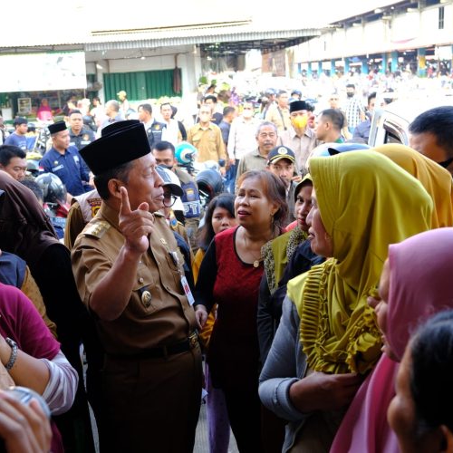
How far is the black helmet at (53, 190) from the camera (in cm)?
560.9
